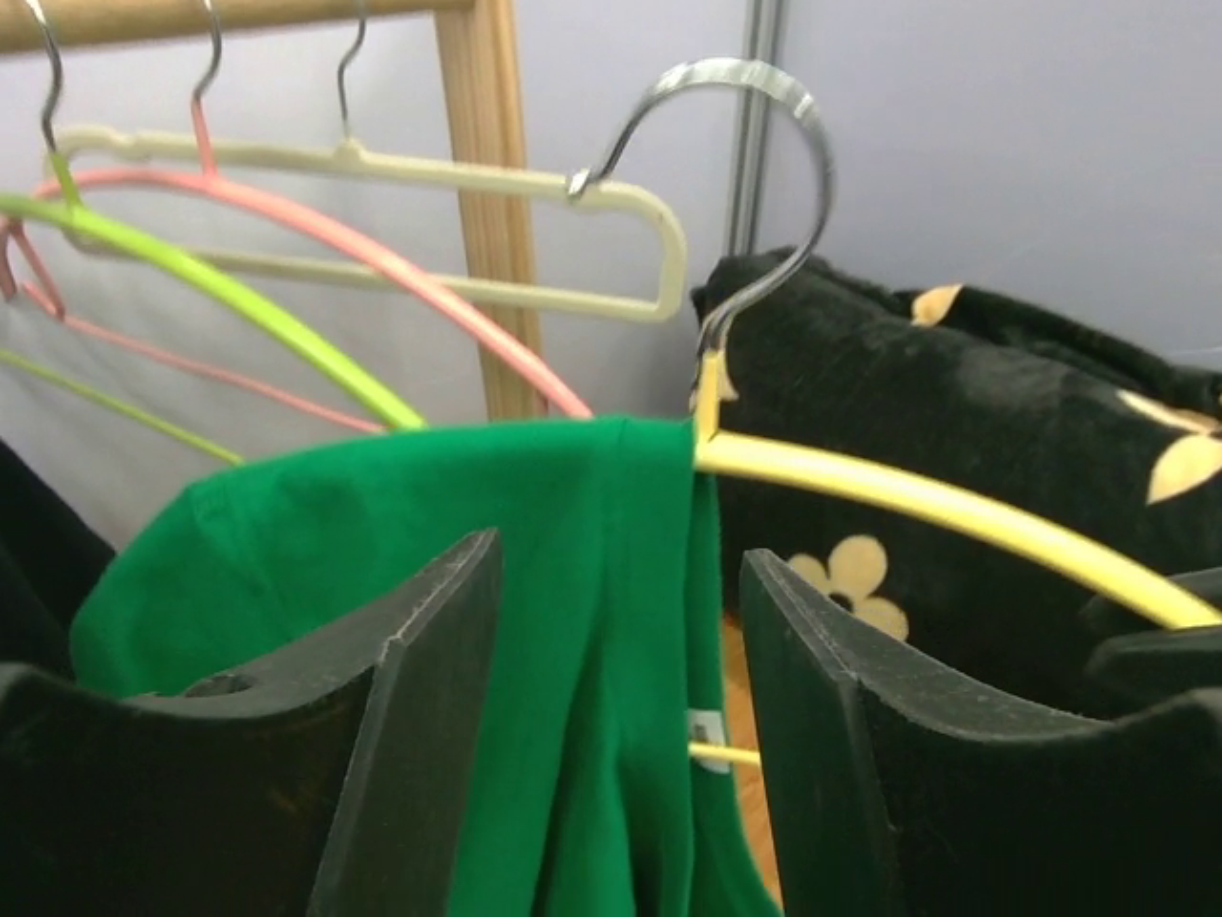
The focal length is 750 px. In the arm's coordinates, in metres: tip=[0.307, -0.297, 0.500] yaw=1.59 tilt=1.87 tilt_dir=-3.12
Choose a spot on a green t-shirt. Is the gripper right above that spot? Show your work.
Green t-shirt: pixel (592, 810)
Where the gripper would land: (615, 895)
Error right in the picture ≈ -0.008 m
Error up in the picture ≈ 0.014 m
Picture right, in the arm's axes = (cos(yaw), sin(yaw)) = (cos(1.59), sin(1.59)) = (-0.019, 1.000)
Picture up, in the arm's axes = (-sin(yaw), cos(yaw)) = (-1.000, -0.019)
Move = error right * picture right + error up * picture up = -0.008 * (-0.019, 1.000) + 0.014 * (-1.000, -0.019) = (-0.014, -0.008) m
New position = tip + move = (0.307, -0.297) + (-0.014, -0.008) = (0.293, -0.305) m
Distance to move = sqrt((-0.014)^2 + (-0.008)^2) = 0.016 m
Lined up (within 0.02 m)? 0.016 < 0.02, so yes
